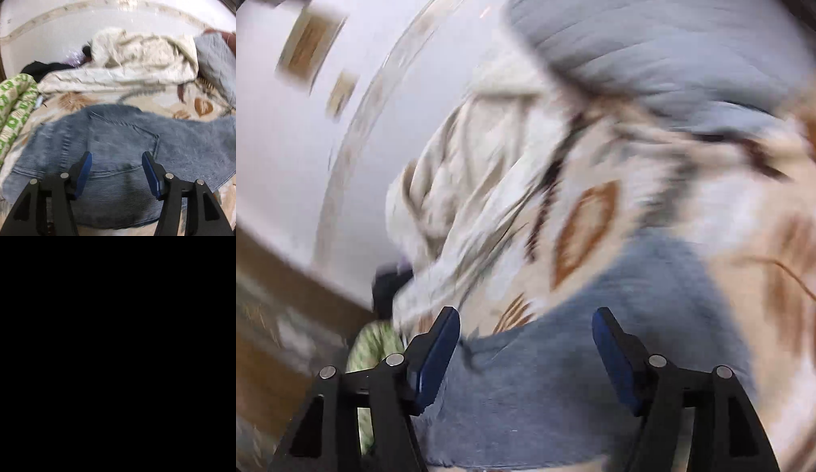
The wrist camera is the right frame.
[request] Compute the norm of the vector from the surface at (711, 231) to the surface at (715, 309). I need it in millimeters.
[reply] They're about 77 mm apart.
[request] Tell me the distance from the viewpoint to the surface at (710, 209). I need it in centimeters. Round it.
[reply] It's 20 cm away.
